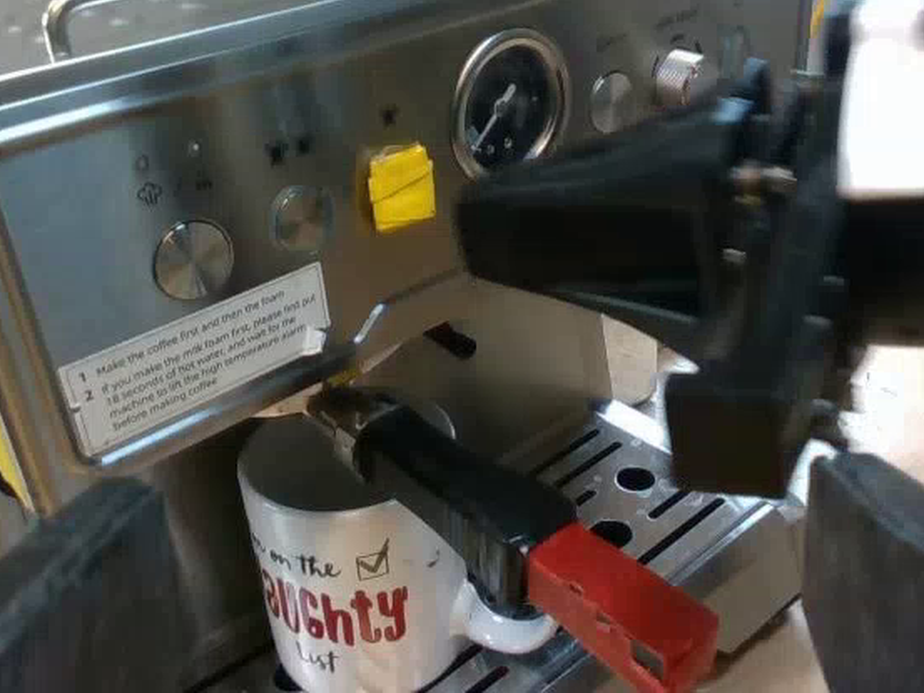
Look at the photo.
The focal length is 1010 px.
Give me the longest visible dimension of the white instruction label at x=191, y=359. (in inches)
Approx. 2.7 in
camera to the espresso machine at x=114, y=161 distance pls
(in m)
Approx. 0.216 m
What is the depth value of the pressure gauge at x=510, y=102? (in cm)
Approx. 29.1 cm
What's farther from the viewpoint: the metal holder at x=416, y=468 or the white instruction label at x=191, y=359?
The metal holder
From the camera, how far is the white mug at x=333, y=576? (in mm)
Approx. 357 mm
